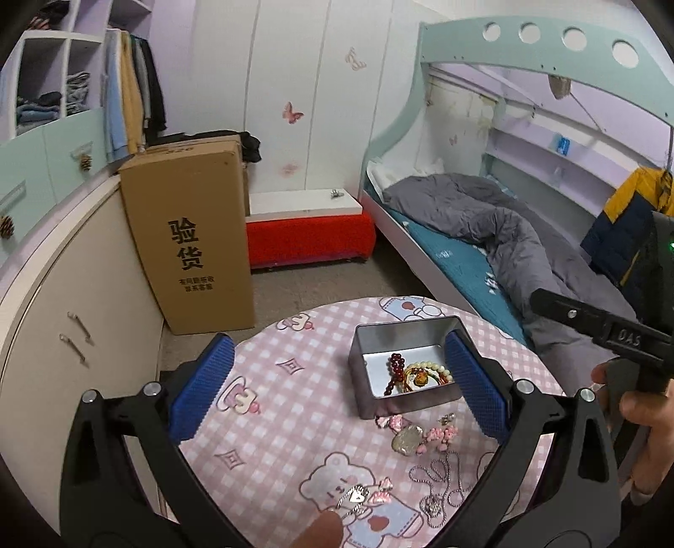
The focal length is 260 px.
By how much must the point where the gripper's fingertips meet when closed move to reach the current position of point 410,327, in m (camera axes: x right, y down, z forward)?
(0.088, 0.049, 0.176)

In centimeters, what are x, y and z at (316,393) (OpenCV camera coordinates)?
(-2.7, 15.7, 28.0)

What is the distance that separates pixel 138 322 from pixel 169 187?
0.52 m

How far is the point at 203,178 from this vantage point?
72.3cm

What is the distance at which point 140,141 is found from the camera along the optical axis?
75.3 cm

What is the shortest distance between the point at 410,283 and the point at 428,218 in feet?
1.55

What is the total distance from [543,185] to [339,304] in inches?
75.12

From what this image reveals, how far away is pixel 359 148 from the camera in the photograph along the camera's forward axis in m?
1.56

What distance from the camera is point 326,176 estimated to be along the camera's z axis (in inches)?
63.60

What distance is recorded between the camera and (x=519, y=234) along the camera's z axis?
927 mm

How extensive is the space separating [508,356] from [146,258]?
3.687 feet

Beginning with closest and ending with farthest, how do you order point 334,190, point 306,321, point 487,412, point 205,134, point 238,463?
point 487,412, point 238,463, point 306,321, point 205,134, point 334,190

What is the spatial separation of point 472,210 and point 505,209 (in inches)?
8.19

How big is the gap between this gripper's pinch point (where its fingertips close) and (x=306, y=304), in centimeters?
124.8

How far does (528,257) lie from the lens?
2.664 feet

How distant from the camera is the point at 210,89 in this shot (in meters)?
1.05

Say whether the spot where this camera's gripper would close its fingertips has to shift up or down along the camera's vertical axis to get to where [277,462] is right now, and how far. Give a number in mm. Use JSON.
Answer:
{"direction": "down", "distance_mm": 174}

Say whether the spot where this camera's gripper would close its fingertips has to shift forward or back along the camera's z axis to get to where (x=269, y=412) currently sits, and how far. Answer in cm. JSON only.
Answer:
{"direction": "forward", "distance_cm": 12.1}

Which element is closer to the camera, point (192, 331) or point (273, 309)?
point (192, 331)

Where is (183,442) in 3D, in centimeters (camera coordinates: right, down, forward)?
(-17.2, 20.1, 19.5)

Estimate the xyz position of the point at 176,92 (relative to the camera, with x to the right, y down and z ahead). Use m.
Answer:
(-0.843, -0.868, 0.939)

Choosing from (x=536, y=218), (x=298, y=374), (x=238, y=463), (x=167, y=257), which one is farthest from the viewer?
(x=536, y=218)

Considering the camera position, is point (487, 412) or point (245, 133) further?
point (245, 133)

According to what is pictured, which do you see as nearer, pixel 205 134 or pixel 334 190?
pixel 205 134

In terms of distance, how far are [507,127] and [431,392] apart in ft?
7.32

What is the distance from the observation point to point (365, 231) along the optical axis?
59.86 inches

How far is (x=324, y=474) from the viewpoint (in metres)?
0.20
